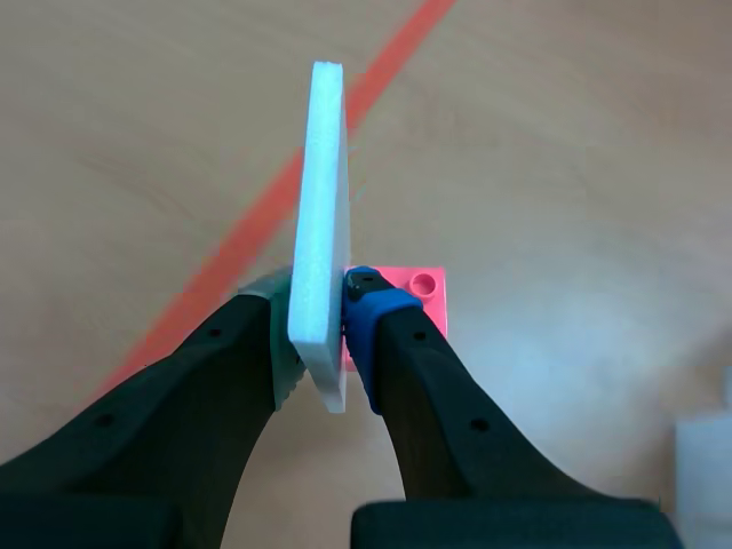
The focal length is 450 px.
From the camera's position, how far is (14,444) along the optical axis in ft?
0.616

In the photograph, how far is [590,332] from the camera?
23.6cm

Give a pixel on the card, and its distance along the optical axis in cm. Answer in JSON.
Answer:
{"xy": [320, 219], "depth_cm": 7.3}

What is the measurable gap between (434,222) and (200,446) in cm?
20.5

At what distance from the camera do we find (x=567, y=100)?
0.316 metres

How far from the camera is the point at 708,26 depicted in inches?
14.75

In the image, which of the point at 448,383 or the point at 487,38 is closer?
the point at 448,383

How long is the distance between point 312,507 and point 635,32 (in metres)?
0.420

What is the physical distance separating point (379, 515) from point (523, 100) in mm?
324

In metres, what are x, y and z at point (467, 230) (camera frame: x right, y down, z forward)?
(0.054, -0.024, 0.258)

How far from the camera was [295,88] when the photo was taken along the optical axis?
29.9 cm

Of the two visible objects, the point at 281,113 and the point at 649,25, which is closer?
the point at 281,113

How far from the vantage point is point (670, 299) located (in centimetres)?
24.9

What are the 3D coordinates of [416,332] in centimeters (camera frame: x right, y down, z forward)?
(0.9, 1.2, 8.8)

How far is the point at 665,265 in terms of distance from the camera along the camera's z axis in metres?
0.259

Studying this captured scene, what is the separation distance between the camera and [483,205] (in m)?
0.267

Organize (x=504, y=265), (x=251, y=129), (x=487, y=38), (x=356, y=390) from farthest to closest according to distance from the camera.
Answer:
(x=487, y=38), (x=251, y=129), (x=504, y=265), (x=356, y=390)

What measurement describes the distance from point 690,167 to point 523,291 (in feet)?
0.536
